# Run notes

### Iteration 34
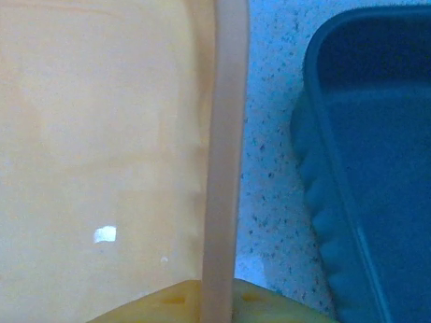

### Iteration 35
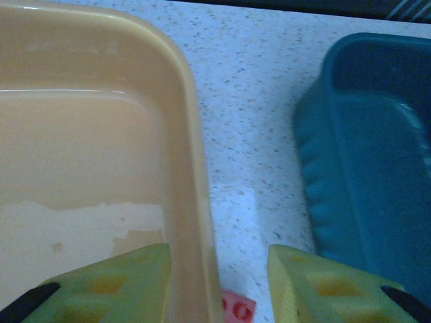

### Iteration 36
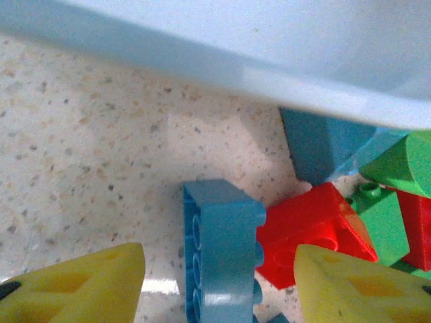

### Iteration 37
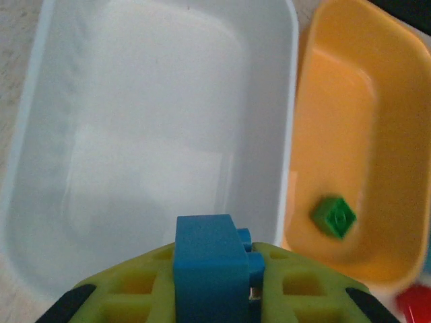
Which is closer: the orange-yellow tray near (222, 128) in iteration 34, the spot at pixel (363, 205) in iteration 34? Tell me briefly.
The orange-yellow tray near (222, 128) in iteration 34 is the nearer one.
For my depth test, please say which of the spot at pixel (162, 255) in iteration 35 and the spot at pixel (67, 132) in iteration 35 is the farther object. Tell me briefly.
The spot at pixel (67, 132) in iteration 35 is farther.
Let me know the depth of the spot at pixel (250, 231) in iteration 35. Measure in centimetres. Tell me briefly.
18.9 cm, roughly.
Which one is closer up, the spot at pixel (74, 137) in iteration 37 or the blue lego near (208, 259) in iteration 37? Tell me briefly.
Closer: the blue lego near (208, 259) in iteration 37
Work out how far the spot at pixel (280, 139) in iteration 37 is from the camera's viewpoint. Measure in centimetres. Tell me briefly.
Its depth is about 18.7 cm.
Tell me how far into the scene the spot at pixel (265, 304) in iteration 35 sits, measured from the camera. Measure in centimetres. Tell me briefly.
Depth: 17.7 cm.
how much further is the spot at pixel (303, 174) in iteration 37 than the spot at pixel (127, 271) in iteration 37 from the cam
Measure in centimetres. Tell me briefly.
Around 20.0 cm deeper.
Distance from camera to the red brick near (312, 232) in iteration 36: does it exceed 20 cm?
No.
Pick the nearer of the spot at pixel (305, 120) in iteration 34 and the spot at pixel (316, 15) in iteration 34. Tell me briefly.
The spot at pixel (305, 120) in iteration 34 is nearer the lens.
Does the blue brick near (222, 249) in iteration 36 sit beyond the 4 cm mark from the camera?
Yes.
